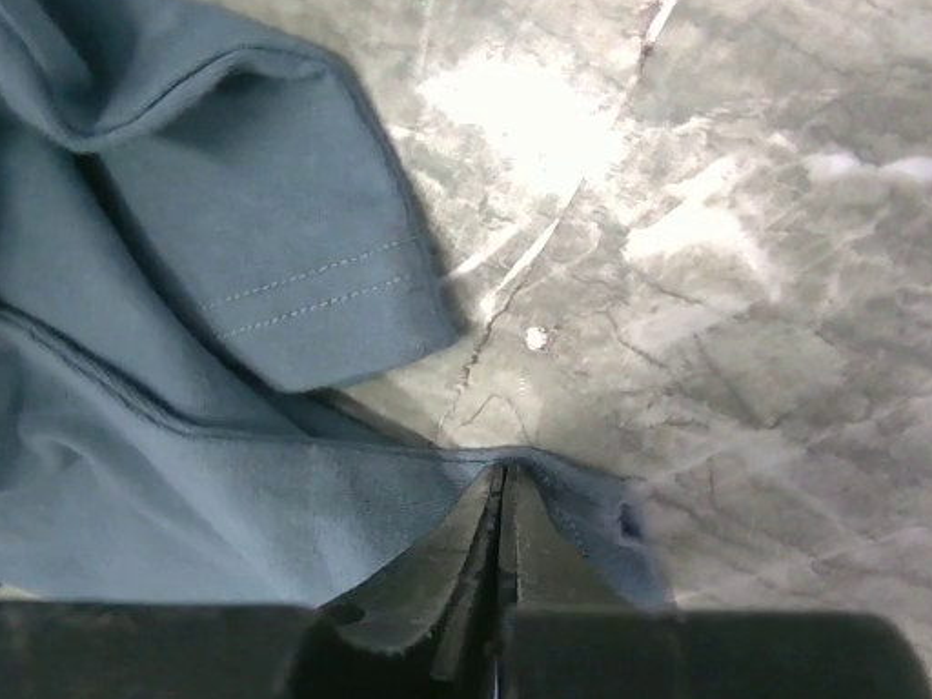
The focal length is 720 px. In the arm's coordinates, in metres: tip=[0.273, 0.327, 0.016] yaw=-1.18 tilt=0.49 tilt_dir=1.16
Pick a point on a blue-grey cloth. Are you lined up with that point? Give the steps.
Blue-grey cloth: at (182, 244)
Spot straight below the gripper: (510, 477)
Offset right in the image ~ -0.057 m
Offset up in the image ~ 0.050 m
Image right, in the arm's axes = (cos(yaw), sin(yaw)) = (cos(-1.18), sin(-1.18)) = (0.381, -0.925)
Image up, in the arm's axes = (-sin(yaw), cos(yaw)) = (0.925, 0.381)
Move = offset right * image right + offset up * image up = -0.057 * (0.381, -0.925) + 0.050 * (0.925, 0.381) = (0.025, 0.072) m
Target = tip + move = (0.273, 0.327) + (0.025, 0.072) = (0.298, 0.399) m
Length of the move = sqrt(0.025**2 + 0.072**2) = 0.076 m
Lined up (within 0.02 m)? 0.076 >= 0.02, so no
